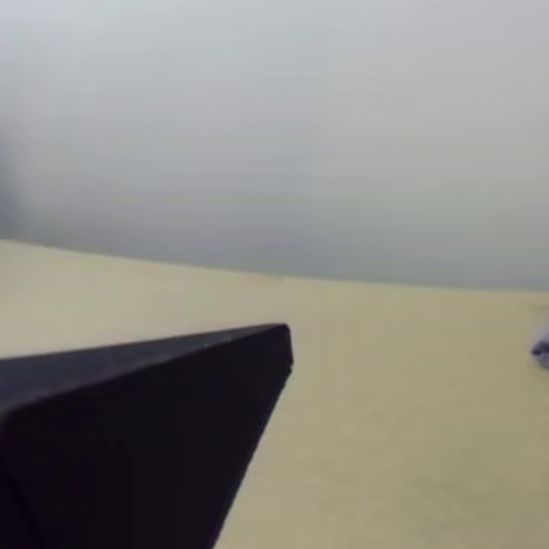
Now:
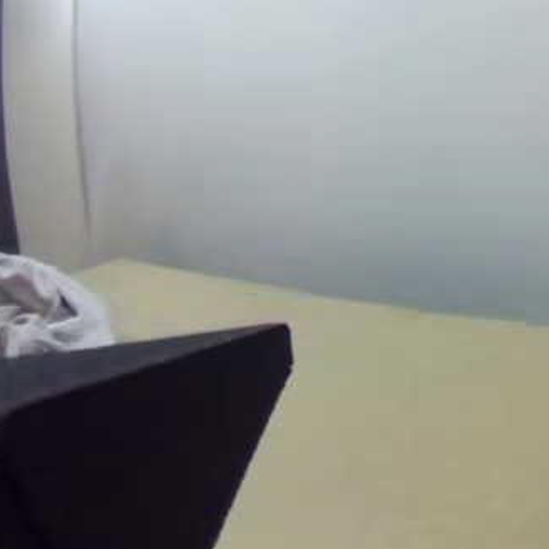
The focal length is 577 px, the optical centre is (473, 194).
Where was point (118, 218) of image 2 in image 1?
out of view
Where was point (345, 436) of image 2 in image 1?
hidden
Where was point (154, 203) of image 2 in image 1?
[28, 172]
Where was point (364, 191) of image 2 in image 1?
[228, 151]
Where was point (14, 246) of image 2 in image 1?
out of view
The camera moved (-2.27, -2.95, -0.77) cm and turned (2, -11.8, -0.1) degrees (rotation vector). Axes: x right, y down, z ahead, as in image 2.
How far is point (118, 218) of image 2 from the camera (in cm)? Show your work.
Same point in image 1: out of view, so can't triangulate
Depth by eye ≈ 108.8 cm
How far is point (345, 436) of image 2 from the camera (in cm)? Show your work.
Same point in image 1: hidden, so can't triangulate
Depth by eye ≈ 39.7 cm
